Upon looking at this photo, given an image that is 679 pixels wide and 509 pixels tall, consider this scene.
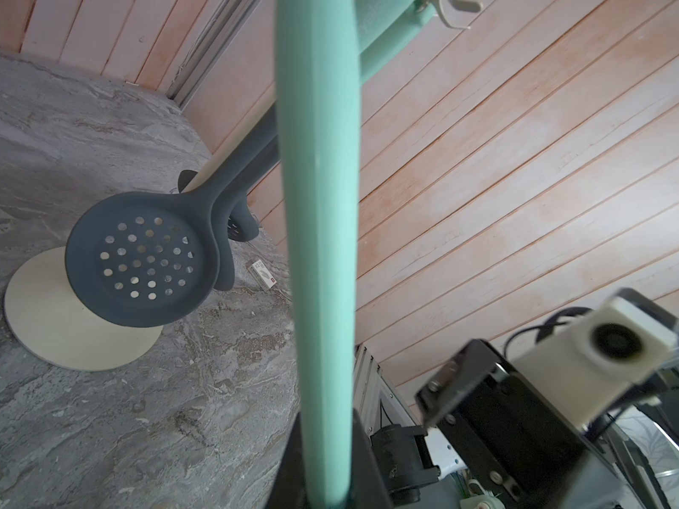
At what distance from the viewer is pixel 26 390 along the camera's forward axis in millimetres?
229

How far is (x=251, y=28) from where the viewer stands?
0.60 metres

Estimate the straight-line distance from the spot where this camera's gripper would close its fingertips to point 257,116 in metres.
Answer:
0.18

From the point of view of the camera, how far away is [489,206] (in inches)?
23.75

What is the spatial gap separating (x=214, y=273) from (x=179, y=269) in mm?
30

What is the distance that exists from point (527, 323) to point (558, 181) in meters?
0.29

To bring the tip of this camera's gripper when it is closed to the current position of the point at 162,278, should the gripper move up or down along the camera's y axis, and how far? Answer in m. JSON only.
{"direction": "up", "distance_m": 0.033}

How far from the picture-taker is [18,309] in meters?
0.25

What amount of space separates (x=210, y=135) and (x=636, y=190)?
88.6 cm

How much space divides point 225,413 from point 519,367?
0.33 metres

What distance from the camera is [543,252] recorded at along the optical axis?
0.60m

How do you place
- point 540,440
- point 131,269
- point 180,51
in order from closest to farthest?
point 540,440 → point 131,269 → point 180,51

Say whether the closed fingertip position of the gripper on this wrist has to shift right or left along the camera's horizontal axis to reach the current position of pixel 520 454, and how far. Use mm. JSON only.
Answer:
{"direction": "right", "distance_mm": 120}

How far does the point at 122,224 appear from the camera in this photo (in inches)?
8.57

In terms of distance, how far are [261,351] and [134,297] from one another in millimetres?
255

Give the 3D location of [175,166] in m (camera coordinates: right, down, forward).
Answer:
(-0.304, -0.151, 0.522)

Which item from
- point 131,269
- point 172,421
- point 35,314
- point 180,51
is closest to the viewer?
point 131,269

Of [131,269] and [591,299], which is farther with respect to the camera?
[591,299]

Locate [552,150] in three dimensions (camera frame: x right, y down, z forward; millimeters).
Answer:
(405, -185, 556)

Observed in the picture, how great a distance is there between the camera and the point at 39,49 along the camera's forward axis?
0.42m

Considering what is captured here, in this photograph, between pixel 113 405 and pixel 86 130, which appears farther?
pixel 86 130

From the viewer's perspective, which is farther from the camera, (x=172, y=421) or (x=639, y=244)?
(x=639, y=244)

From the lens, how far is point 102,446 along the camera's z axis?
24.8cm

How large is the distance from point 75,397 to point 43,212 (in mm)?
196

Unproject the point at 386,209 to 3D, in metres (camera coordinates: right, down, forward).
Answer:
(0.105, -0.094, 0.653)

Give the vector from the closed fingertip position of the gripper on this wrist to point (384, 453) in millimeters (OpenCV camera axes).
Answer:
(64, 209, 301)

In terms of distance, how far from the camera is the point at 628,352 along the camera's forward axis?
0.16 meters
